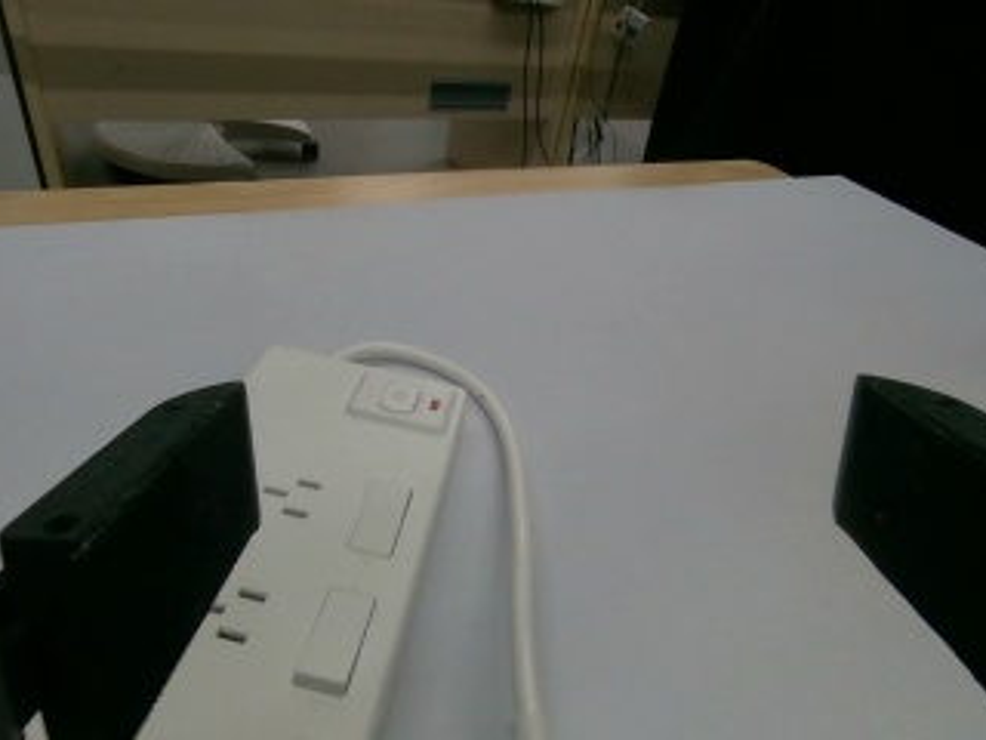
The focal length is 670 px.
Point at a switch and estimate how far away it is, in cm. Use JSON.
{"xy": [328, 661], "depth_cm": 17.2}
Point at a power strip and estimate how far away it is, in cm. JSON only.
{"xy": [285, 667], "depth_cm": 17.1}
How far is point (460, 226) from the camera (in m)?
0.457
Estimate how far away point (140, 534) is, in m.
0.070
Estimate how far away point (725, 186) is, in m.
0.610
